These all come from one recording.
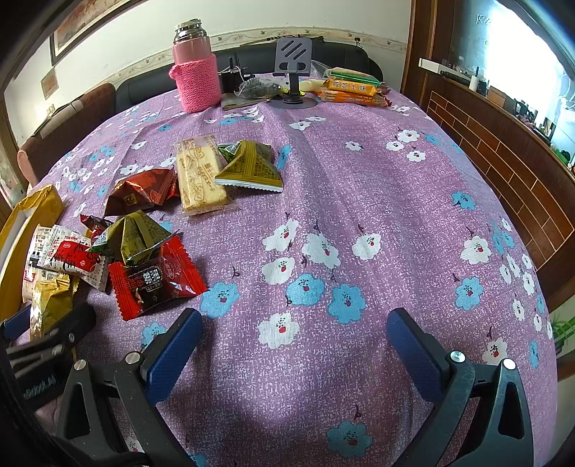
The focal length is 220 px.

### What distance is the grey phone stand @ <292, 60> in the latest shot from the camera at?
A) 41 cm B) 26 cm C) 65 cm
B

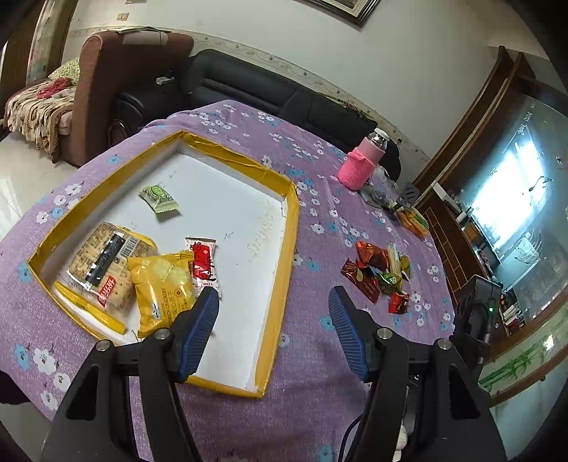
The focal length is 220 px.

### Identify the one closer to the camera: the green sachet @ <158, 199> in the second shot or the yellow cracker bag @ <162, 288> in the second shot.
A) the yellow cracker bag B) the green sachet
A

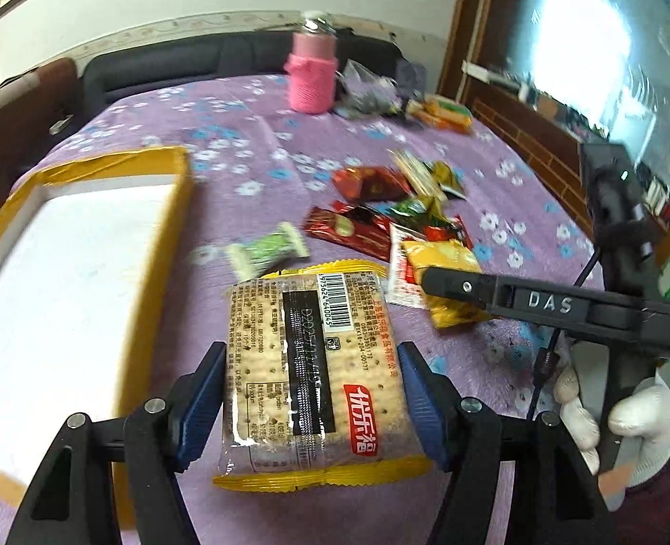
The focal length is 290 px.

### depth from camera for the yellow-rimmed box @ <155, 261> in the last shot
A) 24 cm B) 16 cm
B

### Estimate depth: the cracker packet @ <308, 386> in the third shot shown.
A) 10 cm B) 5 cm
A

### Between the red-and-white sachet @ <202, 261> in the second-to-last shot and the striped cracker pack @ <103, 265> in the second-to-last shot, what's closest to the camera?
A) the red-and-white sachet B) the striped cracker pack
B

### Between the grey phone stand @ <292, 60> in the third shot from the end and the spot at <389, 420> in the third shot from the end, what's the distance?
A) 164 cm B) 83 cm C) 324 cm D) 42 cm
D

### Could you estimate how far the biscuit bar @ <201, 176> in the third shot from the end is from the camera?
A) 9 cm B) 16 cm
B

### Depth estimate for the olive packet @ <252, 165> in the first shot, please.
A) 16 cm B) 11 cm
A

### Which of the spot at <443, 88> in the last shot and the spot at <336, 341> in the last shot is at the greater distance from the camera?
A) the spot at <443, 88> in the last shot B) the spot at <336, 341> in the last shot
A

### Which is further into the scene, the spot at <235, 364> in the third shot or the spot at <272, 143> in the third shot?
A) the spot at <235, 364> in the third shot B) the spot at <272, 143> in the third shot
B

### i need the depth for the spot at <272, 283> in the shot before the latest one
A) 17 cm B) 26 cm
B

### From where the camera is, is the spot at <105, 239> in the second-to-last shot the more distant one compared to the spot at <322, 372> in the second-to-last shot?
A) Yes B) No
B

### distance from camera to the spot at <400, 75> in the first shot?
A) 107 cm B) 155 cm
A

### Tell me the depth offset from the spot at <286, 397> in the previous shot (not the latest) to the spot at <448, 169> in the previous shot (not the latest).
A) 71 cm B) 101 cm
B

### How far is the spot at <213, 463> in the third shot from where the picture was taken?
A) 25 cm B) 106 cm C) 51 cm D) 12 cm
D

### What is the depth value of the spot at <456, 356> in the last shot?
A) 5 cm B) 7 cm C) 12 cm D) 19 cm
D

